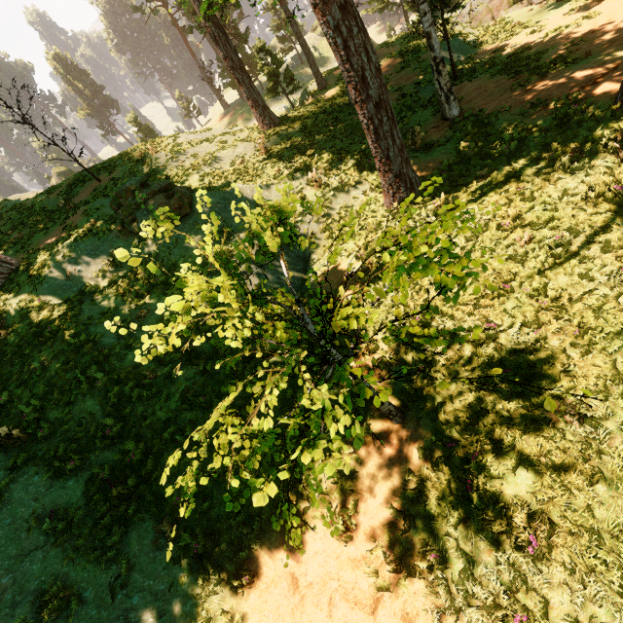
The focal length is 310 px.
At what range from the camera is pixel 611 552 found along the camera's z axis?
395 centimetres

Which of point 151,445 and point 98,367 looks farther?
point 98,367

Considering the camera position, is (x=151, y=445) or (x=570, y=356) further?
(x=151, y=445)

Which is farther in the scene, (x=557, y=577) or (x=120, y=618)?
(x=120, y=618)

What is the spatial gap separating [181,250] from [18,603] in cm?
986

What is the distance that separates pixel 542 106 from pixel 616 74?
1851 mm

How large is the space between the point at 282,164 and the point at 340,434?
12.6 m

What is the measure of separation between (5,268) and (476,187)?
18048 mm

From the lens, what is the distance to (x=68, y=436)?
8.36m

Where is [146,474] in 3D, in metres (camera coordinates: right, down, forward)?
(-3.94, 3.89, 7.44)

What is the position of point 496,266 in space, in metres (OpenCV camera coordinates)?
(4.42, -1.08, 7.42)

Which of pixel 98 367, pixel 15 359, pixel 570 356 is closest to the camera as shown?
pixel 570 356

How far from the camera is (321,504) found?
6051mm

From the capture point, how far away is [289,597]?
5426mm

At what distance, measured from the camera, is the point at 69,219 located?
15695 mm

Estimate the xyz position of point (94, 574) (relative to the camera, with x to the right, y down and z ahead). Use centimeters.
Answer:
(-432, 525, 621)

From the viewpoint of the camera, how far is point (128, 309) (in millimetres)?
10875

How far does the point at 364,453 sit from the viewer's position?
20.7ft

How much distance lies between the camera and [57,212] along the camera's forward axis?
17.9 meters

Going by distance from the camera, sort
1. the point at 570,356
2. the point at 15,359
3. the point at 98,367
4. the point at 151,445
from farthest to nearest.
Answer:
1. the point at 15,359
2. the point at 98,367
3. the point at 151,445
4. the point at 570,356

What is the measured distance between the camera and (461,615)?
14.3 feet

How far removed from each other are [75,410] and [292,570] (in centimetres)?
720

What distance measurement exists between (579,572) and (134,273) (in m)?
13.9
